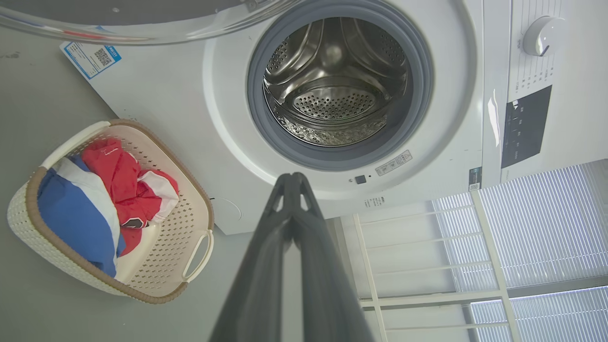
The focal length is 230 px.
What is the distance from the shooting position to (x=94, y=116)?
0.478m

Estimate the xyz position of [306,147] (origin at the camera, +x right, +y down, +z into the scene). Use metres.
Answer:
(0.011, -0.039, 0.558)

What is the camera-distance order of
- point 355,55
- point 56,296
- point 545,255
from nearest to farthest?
1. point 56,296
2. point 355,55
3. point 545,255

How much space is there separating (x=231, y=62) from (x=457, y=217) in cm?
199.2

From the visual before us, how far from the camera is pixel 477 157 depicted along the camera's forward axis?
1.552 feet

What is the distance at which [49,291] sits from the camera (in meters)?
0.355

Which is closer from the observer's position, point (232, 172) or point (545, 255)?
point (232, 172)

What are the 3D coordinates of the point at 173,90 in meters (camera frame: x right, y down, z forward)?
(-0.249, -0.145, 0.452)

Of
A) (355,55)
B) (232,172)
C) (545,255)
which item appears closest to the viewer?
(232,172)

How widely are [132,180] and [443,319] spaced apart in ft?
7.251

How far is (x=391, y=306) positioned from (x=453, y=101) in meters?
1.987

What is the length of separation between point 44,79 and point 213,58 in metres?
0.325

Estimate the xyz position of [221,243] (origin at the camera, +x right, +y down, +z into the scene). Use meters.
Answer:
(-0.257, 0.255, 0.753)

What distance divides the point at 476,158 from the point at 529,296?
6.072ft

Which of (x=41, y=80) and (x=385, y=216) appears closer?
(x=41, y=80)

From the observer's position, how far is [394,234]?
1959 millimetres

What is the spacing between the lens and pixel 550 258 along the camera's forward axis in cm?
149.8

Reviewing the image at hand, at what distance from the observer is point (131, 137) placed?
1.411 feet

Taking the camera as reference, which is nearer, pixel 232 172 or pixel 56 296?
pixel 56 296

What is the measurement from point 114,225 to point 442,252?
2.078 meters

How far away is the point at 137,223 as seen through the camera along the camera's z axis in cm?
44.5

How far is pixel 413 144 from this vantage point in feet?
1.598

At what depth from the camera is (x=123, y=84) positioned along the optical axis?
1.499ft
